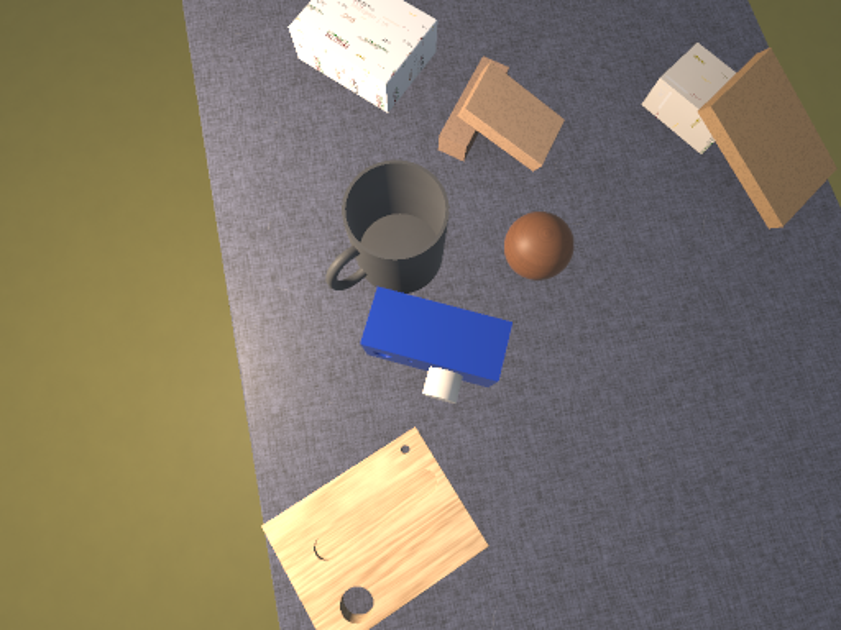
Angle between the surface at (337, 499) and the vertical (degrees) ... 90 deg
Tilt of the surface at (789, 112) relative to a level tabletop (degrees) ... 23 deg
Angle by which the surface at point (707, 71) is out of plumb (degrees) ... 90 deg
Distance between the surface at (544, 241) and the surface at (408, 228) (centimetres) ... 14.5 cm
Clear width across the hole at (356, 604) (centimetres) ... 2.9 cm
